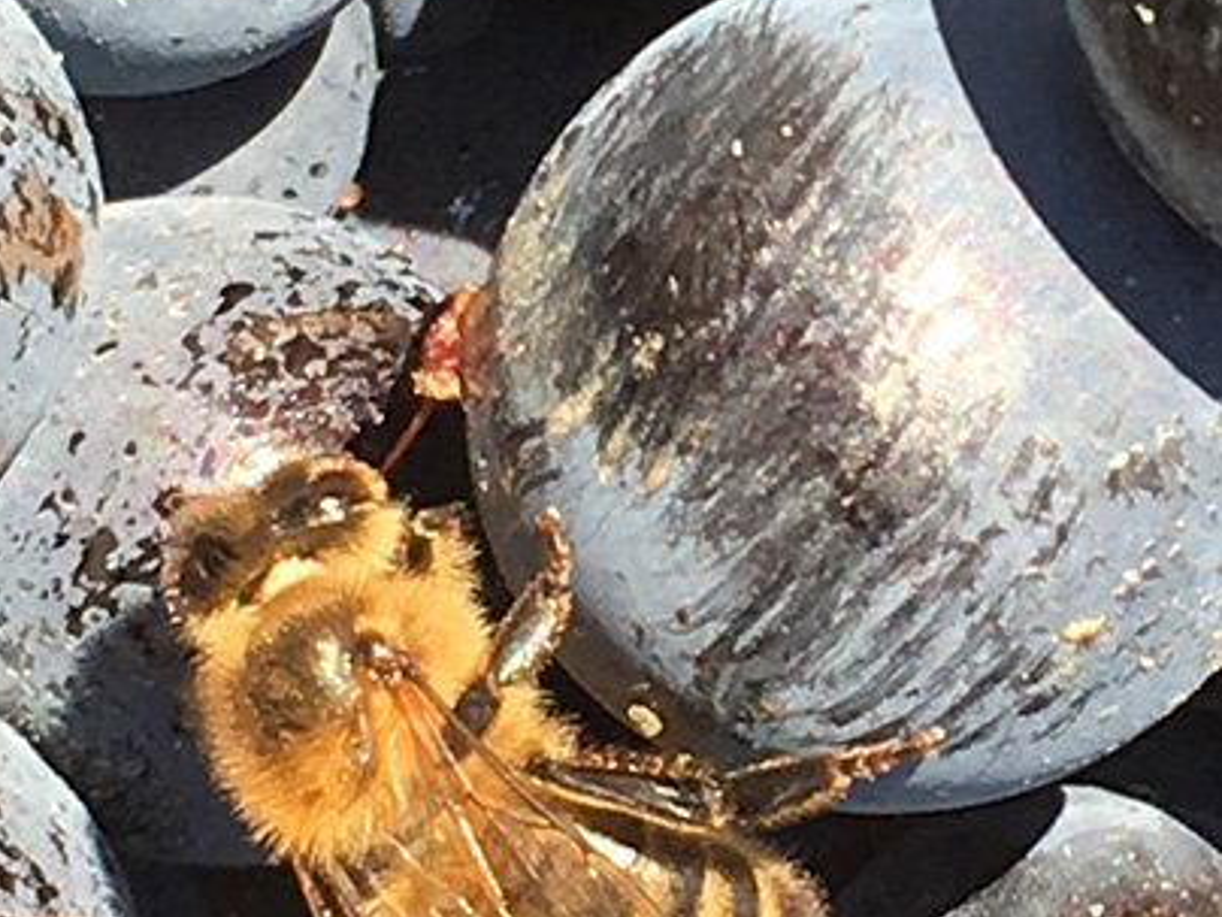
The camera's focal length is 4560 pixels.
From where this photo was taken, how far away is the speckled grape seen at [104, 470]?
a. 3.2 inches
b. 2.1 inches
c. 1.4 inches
a
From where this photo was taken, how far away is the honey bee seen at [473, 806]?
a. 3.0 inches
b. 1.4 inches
a
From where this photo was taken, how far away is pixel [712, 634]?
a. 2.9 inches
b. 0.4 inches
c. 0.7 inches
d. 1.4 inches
a
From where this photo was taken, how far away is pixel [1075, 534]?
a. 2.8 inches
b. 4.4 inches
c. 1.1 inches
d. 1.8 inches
a
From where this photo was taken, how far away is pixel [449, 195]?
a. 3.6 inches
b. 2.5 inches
a
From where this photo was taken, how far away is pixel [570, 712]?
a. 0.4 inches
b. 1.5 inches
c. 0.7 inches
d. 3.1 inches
d
